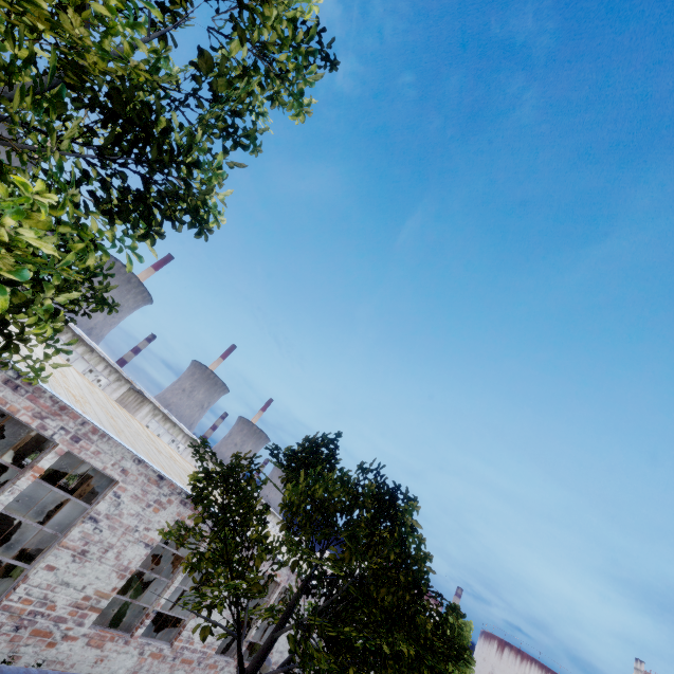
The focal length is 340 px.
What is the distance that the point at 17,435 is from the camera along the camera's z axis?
55.2 ft

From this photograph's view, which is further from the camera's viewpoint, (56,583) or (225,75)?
(56,583)

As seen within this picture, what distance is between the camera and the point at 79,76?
11.5 feet

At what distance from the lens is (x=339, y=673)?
6.74 meters

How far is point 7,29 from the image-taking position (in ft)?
9.17

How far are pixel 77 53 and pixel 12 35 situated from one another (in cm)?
59

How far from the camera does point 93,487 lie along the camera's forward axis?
11433mm

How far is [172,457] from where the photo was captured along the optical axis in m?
14.2

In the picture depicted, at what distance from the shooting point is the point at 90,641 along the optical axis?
30.5 feet

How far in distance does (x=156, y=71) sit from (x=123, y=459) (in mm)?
9059

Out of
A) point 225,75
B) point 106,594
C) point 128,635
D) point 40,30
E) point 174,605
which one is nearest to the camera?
point 40,30

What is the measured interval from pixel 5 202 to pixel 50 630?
11410 mm

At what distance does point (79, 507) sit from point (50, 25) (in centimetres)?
1322

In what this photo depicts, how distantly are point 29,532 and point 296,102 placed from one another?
19266 mm

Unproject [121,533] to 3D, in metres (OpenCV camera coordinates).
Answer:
(-6.01, 5.45, 9.39)

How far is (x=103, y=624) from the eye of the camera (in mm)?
10227

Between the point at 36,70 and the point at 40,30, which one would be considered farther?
the point at 36,70

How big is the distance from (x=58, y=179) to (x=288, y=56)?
13.0 feet

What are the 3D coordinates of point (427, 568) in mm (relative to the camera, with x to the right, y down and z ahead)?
(1720, 4399, 6454)

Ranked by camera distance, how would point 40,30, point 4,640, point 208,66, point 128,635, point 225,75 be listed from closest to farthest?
point 40,30 < point 208,66 < point 225,75 < point 4,640 < point 128,635

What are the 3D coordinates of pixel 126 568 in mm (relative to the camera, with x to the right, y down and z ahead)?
(-6054, 6637, 9709)

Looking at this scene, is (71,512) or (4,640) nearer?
(4,640)

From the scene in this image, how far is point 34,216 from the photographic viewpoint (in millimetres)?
3355
